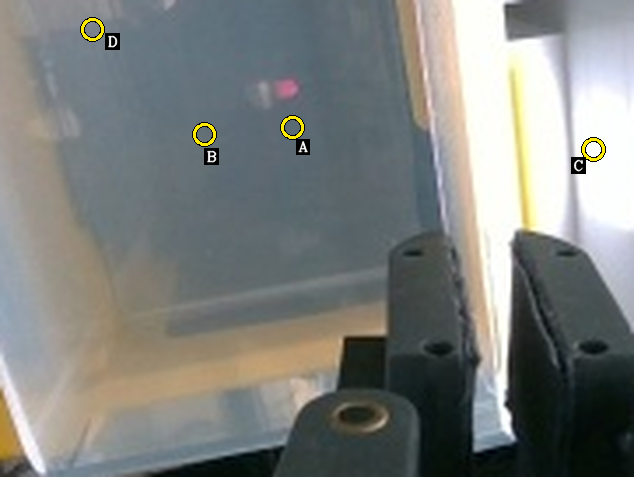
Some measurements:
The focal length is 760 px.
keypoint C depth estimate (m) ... 3.766
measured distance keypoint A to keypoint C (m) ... 3.891
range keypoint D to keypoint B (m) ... 0.030
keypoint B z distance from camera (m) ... 0.172
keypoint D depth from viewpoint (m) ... 0.161
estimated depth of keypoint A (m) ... 0.171
